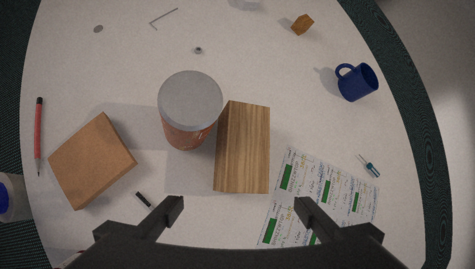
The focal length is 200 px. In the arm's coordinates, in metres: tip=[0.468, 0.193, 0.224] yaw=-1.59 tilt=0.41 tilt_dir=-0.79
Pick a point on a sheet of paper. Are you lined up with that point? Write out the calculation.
Sheet of paper: at (325, 189)
Where the gripper would land: (207, 193)
Offset right in the image ≈ 0.222 m
Offset up in the image ≈ 0.001 m
Image right, in the arm's axes = (cos(yaw), sin(yaw)) = (cos(-1.59), sin(-1.59)) = (-0.019, -1.000)
Image up, in the arm's axes = (-sin(yaw), cos(yaw)) = (1.000, -0.019)
Move = offset right * image right + offset up * image up = 0.222 * (-0.019, -1.000) + 0.001 * (1.000, -0.019) = (-0.003, -0.222) m
Target = tip + move = (0.468, 0.193) + (-0.003, -0.222) = (0.465, -0.029) m
Length of the move = sqrt((-0.003)^2 + (-0.222)^2) = 0.222 m
Lined up (within 0.02 m)? 0.222 >= 0.02, so no
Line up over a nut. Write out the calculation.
Nut: at (196, 51)
Where the gripper would land: (207, 193)
Offset right in the image ≈ -0.035 m
Offset up in the image ≈ 0.238 m
Image right, in the arm's axes = (cos(yaw), sin(yaw)) = (cos(-1.59), sin(-1.59)) = (-0.019, -1.000)
Image up, in the arm's axes = (-sin(yaw), cos(yaw)) = (1.000, -0.019)
Move = offset right * image right + offset up * image up = -0.035 * (-0.019, -1.000) + 0.238 * (1.000, -0.019) = (0.239, 0.030) m
Target = tip + move = (0.468, 0.193) + (0.239, 0.030) = (0.707, 0.223) m
Length of the move = sqrt(0.239^2 + 0.030^2) = 0.241 m
Lined up already (within 0.02 m)? 0.241 >= 0.02, so no
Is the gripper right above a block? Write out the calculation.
Block: at (242, 149)
Where the gripper would land: (207, 193)
Offset right in the image ≈ 0.032 m
Offset up in the image ≈ 0.057 m
Image right, in the arm's axes = (cos(yaw), sin(yaw)) = (cos(-1.59), sin(-1.59)) = (-0.019, -1.000)
Image up, in the arm's axes = (-sin(yaw), cos(yaw)) = (1.000, -0.019)
Move = offset right * image right + offset up * image up = 0.032 * (-0.019, -1.000) + 0.057 * (1.000, -0.019) = (0.056, -0.033) m
Target = tip + move = (0.468, 0.193) + (0.056, -0.033) = (0.524, 0.160) m
Length of the move = sqrt(0.056^2 + (-0.033)^2) = 0.065 m
Lined up (within 0.02 m)? 0.065 >= 0.02, so no
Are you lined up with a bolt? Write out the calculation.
Bolt: at (144, 201)
Where the gripper would land: (207, 193)
Offset right in the image ≈ -0.092 m
Offset up in the image ≈ -0.017 m
Image right, in the arm's axes = (cos(yaw), sin(yaw)) = (cos(-1.59), sin(-1.59)) = (-0.019, -1.000)
Image up, in the arm's axes = (-sin(yaw), cos(yaw)) = (1.000, -0.019)
Move = offset right * image right + offset up * image up = -0.092 * (-0.019, -1.000) + (-0.017) * (1.000, -0.019) = (-0.015, 0.092) m
Target = tip + move = (0.468, 0.193) + (-0.015, 0.092) = (0.453, 0.285) m
Length of the move = sqrt((-0.015)^2 + 0.092^2) = 0.093 m
Lined up (within 0.02 m)? 0.093 >= 0.02, so no
